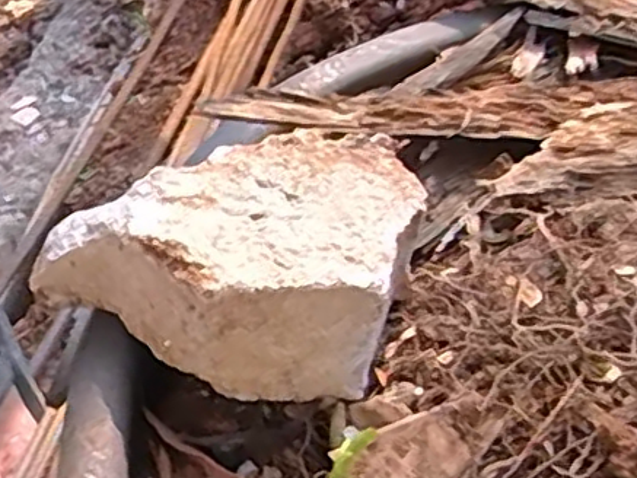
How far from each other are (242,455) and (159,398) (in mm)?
42

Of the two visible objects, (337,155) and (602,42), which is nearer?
(337,155)

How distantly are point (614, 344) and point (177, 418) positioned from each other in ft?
0.545

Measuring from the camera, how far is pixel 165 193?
317 millimetres

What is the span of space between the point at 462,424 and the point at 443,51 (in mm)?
249

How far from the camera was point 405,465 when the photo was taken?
0.953 ft

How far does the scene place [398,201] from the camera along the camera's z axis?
34.0 cm

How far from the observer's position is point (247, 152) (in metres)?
0.352

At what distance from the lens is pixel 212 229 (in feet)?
0.998

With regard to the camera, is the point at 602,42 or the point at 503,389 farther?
the point at 602,42

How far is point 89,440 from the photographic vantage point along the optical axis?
0.988 ft

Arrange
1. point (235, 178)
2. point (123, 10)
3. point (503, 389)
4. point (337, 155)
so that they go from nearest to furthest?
1. point (503, 389)
2. point (235, 178)
3. point (337, 155)
4. point (123, 10)

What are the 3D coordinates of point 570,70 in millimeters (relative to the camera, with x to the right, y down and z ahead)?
(131, -88, 460)

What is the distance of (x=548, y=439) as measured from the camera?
10.63 inches

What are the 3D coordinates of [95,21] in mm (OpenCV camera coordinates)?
(-318, -309, 1182)

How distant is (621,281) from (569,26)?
0.221 meters

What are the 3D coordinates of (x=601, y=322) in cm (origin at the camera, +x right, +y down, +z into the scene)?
(9.3, 2.8, 29.0)

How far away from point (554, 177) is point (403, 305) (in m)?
0.103

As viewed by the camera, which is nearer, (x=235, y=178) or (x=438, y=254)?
(x=235, y=178)

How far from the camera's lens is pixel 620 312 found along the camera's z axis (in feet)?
0.950

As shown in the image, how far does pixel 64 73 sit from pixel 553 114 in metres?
0.849

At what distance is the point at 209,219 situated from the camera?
1.015ft

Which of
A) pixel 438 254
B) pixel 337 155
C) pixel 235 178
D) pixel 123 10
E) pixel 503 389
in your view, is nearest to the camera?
pixel 503 389
